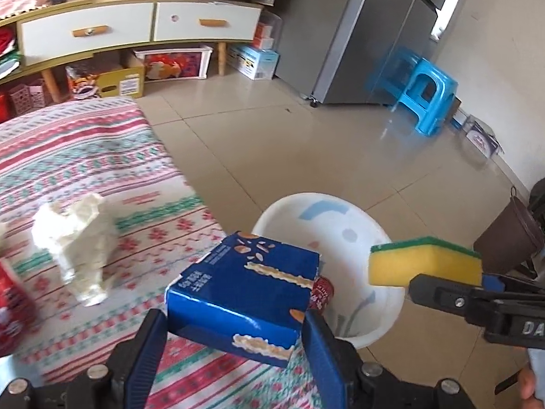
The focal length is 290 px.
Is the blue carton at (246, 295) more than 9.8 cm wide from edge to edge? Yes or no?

No

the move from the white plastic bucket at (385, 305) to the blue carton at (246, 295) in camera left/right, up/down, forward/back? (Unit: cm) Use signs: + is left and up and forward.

17.4, 5.1, -18.2

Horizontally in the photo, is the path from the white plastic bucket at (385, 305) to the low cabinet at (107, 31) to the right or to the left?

left

